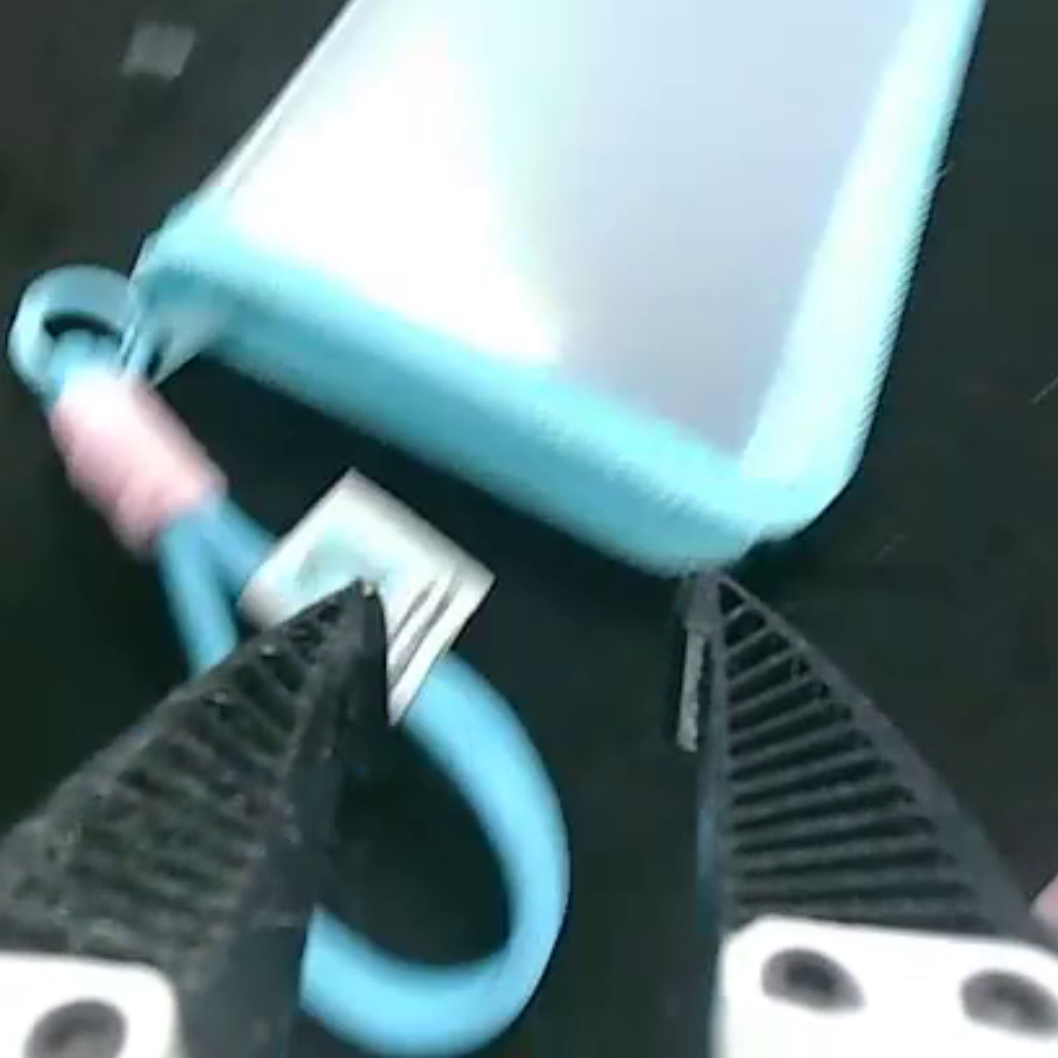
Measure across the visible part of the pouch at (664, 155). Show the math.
Real size ≈ 13.3 cm
Opposite edges: (329, 26), (917, 252)
Size in the image = √((917 - 329)² + (252 - 26)²) = 630 px
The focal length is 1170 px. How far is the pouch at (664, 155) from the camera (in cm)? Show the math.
Depth = focal length · real size / size in the image = 1170 · 13.3 / 630 = 24.7 cm
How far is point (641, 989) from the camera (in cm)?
18.5
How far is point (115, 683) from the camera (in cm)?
18.6
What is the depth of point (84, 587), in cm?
19.2
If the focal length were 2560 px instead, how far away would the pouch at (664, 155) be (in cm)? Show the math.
Depth = focal length · real size / size in the image = 2560 · 13.3 / 630 = 54.0 cm
